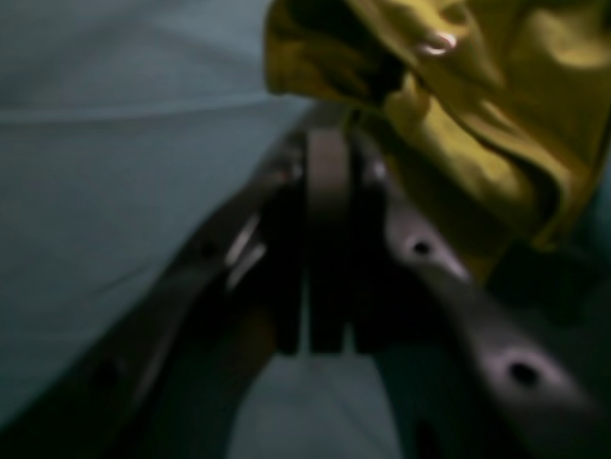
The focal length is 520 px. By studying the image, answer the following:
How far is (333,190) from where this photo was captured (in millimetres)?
101

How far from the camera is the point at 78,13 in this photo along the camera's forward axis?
35.5 centimetres

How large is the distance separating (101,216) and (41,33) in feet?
0.503

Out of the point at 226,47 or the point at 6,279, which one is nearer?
the point at 6,279

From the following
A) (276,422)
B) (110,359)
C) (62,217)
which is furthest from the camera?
(62,217)

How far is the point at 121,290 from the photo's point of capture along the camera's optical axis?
27.1 centimetres

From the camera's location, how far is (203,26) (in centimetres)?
34.4

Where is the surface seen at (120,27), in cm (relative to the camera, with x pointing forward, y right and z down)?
(34.8, -12.4, -13.7)

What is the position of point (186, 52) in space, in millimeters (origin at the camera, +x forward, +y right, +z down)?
(336, -77, -115)

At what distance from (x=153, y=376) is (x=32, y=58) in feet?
1.140

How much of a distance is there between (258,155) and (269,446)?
15.5 cm

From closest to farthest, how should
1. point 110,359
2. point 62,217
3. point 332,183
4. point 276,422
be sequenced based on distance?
1. point 110,359
2. point 332,183
3. point 276,422
4. point 62,217

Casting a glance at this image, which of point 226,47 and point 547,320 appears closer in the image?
point 547,320

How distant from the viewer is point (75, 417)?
0.189 feet

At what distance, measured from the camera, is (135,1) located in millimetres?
358

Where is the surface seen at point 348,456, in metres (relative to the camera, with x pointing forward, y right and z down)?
(0.231, 0.019, 0.101)

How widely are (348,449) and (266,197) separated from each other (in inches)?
6.88

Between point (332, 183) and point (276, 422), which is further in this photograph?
point (276, 422)

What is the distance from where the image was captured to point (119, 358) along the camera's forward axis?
6.5 centimetres

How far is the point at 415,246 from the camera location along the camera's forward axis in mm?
83

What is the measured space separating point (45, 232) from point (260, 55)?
0.166 meters

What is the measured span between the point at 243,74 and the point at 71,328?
7.00 inches

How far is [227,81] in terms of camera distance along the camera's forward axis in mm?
324
